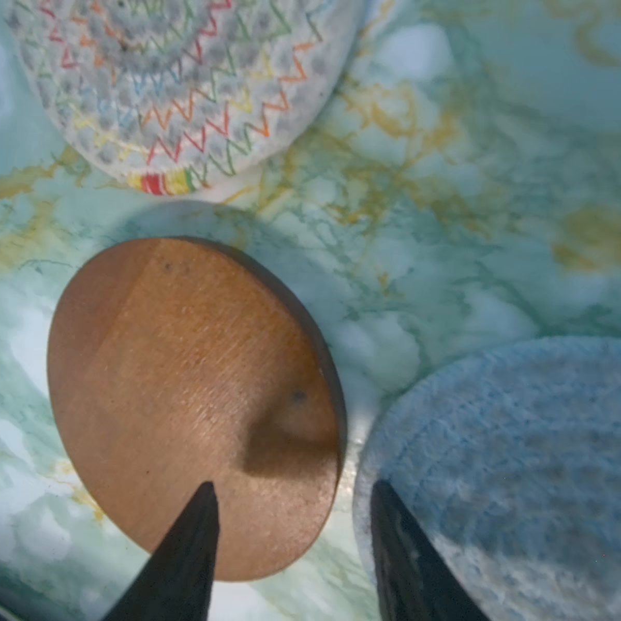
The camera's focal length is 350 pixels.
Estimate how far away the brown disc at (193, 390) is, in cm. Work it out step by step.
Real span ≈ 10.5 cm
Edges: (143, 239), (256, 579)
Span in the image = √((256 - 143)² + (579 - 239)²) = 358 px
Depth = focal length × real span / span in the image = 350 × 10.5 / 358 = 10.3 cm
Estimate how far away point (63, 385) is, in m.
0.13
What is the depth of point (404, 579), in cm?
6.8
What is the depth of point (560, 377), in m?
0.08
